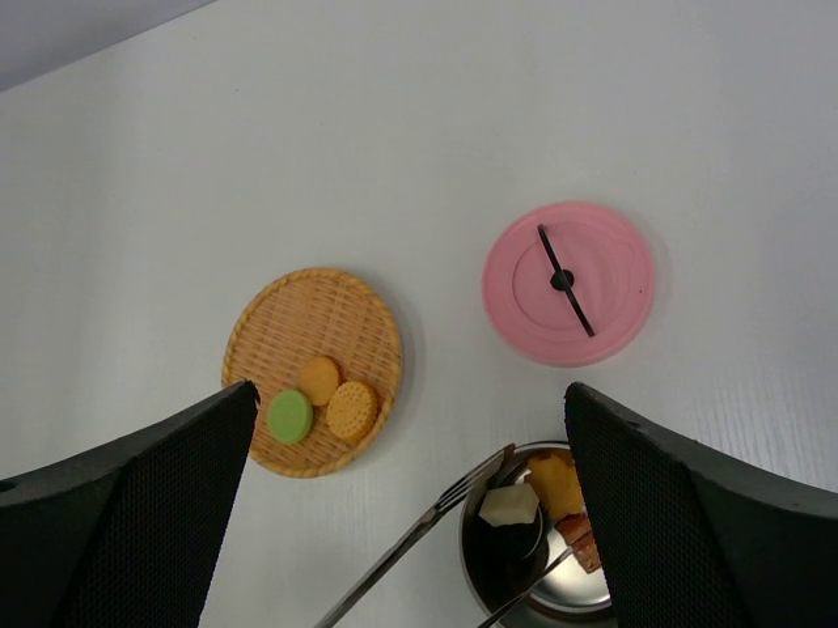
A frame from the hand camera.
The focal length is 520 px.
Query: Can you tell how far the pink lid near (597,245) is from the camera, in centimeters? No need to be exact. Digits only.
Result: 37
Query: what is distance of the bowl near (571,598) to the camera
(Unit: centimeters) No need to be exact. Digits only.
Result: 33
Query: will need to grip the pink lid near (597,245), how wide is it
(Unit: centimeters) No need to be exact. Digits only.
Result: 12
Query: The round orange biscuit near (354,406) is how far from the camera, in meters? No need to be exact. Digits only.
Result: 0.40
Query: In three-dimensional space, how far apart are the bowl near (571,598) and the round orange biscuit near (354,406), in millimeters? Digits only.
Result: 202
